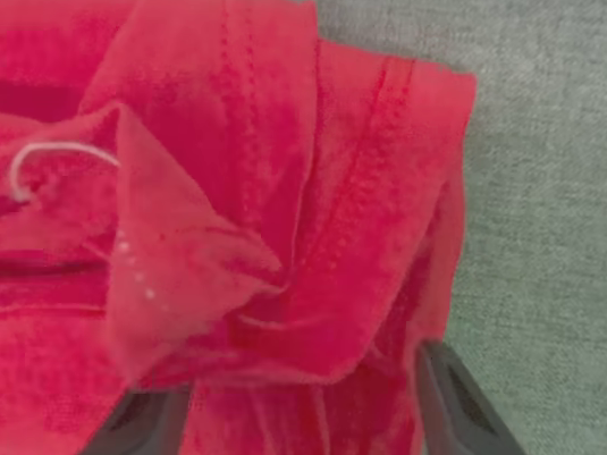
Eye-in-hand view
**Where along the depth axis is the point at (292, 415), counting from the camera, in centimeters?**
Around 11.0 cm

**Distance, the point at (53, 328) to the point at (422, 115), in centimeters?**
Around 8.4 cm

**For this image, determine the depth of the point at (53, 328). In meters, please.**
Around 0.113 m

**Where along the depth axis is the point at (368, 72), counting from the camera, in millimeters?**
Around 103 mm

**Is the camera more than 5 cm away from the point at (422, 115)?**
Yes

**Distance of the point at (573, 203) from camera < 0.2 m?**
Yes

